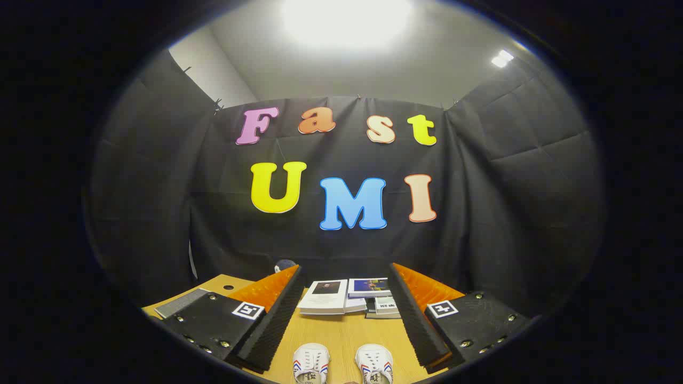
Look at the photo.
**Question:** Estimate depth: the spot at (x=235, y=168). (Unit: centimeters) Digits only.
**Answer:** 90.7

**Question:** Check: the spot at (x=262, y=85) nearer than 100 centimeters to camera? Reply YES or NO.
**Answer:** NO

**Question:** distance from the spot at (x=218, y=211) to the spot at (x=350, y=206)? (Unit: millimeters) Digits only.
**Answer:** 802

